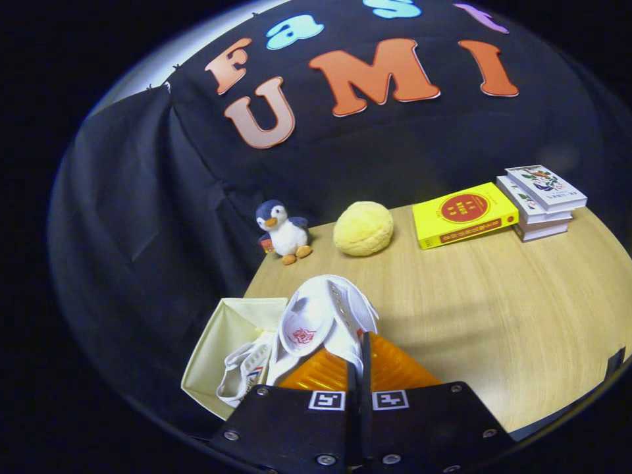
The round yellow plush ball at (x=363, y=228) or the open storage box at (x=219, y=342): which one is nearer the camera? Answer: open storage box
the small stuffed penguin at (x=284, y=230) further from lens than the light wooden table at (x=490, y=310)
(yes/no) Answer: Yes
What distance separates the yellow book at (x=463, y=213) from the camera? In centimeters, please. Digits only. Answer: 44.1
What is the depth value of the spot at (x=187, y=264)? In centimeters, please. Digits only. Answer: 91.6
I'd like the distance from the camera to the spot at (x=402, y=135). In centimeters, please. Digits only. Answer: 57.4
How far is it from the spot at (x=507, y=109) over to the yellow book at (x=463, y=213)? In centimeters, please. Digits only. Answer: 46.1
